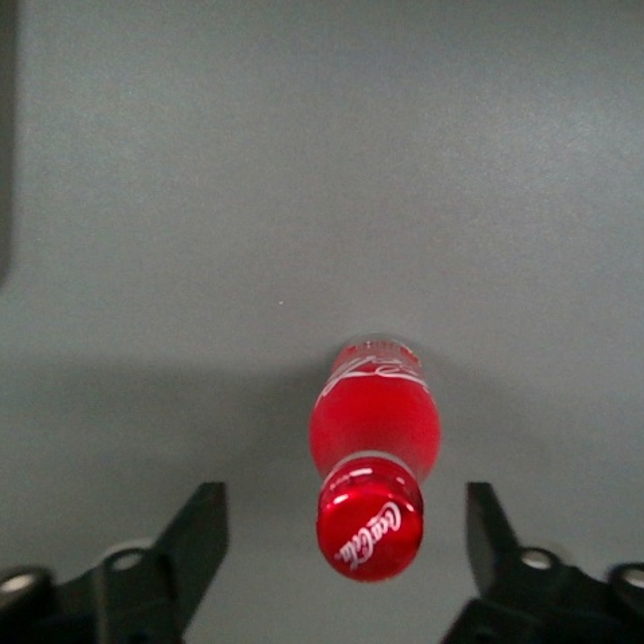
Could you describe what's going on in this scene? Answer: A red Coca-Cola bottle stands on a plain grey surface, seen from above with its cap towards the camera. Two dark gripper fingers reach in from the bottom corners, one on each side of it. Soft shadows spread across the surface around the bottle.
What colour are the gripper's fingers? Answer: Black
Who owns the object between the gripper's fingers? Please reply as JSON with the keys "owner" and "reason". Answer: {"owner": null, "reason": "The photo doesn't show who it belongs to."}
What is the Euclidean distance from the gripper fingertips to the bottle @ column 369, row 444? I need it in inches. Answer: 0.8
